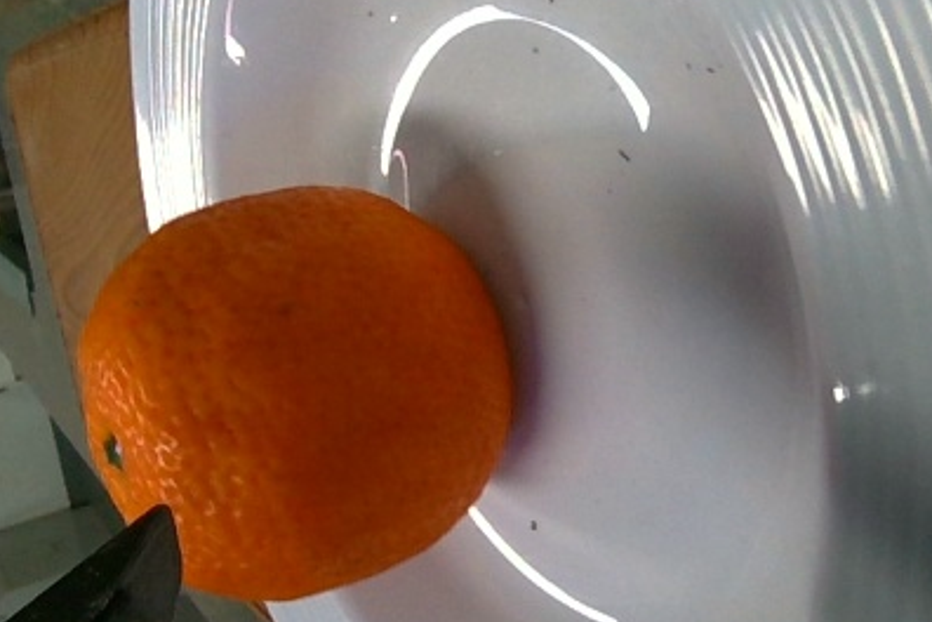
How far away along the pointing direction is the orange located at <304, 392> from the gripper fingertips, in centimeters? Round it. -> The orange located at <304, 392> is 4 cm ahead.
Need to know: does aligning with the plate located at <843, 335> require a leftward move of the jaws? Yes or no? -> no
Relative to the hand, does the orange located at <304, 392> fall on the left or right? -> It's left for the orange located at <304, 392>.
